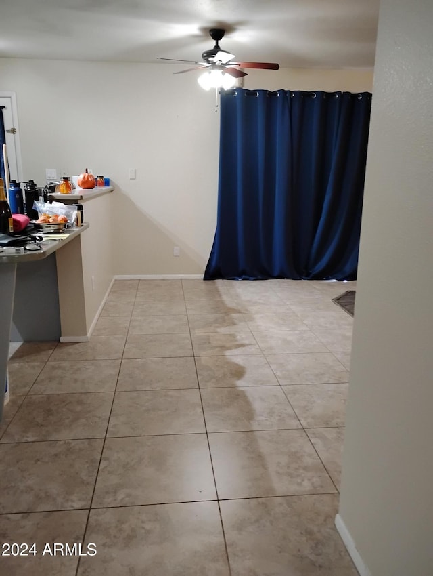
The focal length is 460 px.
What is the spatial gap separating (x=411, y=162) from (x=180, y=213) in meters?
4.29

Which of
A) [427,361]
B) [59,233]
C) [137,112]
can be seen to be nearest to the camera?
[427,361]

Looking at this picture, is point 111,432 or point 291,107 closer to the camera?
point 111,432

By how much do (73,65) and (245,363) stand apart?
12.2ft

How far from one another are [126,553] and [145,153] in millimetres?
4295

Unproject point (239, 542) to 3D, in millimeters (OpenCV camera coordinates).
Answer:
(80, 869, 1569)

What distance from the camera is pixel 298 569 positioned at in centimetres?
146

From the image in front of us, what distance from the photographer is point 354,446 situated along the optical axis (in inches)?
59.3

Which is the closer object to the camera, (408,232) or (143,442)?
(408,232)

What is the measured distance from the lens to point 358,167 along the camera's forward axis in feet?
17.1

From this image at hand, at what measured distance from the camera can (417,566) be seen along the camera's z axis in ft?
3.59

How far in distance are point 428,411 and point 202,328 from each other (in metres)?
2.72

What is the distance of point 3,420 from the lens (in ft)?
7.50

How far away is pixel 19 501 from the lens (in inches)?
68.5

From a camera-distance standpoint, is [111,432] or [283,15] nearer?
[111,432]

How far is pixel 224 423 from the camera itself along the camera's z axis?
90.7 inches

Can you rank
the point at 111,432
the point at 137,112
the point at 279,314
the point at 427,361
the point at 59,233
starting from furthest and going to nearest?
the point at 137,112 → the point at 279,314 → the point at 59,233 → the point at 111,432 → the point at 427,361

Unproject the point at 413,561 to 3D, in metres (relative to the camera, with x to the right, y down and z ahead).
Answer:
(0.48, 0.66, 1.11)

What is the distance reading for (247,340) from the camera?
347 centimetres

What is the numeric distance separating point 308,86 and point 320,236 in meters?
1.66

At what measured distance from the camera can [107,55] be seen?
453 cm

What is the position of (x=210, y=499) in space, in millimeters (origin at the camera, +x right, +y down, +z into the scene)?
(-25, 814, 1772)

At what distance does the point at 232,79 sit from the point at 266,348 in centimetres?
227
